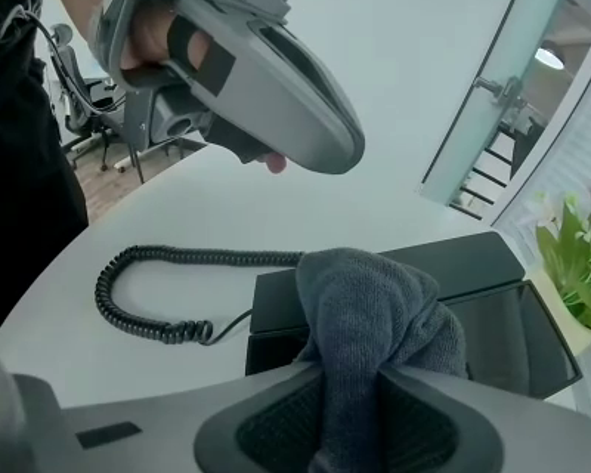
Check whether the distance from the camera to the grey cloth at <370, 314> is below 19cm. Write 1 for yes and 0 for no.
Answer:
1
Depth to the black desk phone at <467, 280>, please. I need it in centimeters.
Answer:
11.1
Distance of pixel <531, 191> from the lens? I need it in centimeters.
Answer:
31.6
Would pixel <216, 283> be farther from the viewpoint than pixel <381, 207>? Write 1 for yes and 0 for no.
Answer:
0
